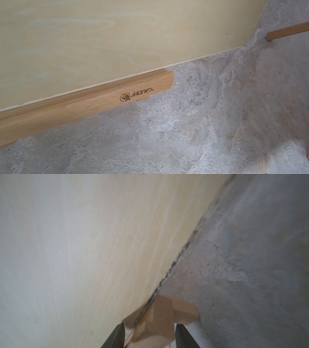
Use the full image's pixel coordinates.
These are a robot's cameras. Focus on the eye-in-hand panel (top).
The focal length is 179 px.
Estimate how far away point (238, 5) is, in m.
0.185
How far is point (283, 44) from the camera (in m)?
0.343
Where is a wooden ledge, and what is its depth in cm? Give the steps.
Location: (55, 116)
Opposite edges: (53, 97), (61, 124)
Size in pixels = sqrt((61 - 53)^2 + (124 - 97)^2) = 28 px
Real size: about 2.3 cm
Depth = focal length * real size / size in pixels = 179 * 2.3 / 28 = 14.7 cm
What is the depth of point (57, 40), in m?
0.128
